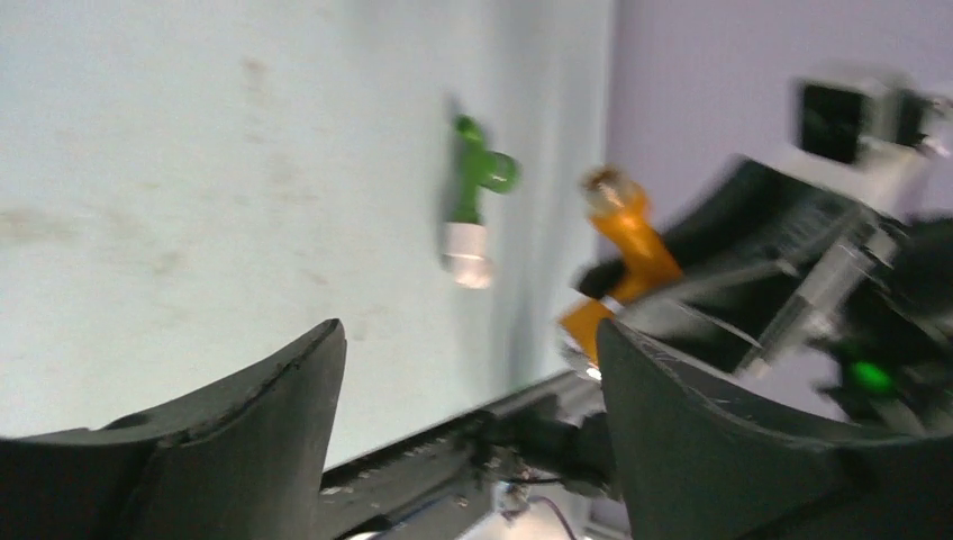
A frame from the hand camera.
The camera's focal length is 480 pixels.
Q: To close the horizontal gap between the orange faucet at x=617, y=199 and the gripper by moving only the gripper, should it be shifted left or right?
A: Right.
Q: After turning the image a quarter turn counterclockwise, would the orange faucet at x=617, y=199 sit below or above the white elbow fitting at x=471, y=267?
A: Above.
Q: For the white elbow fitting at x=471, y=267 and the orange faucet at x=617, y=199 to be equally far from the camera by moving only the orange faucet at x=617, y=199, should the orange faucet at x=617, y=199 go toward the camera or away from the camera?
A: Away from the camera.
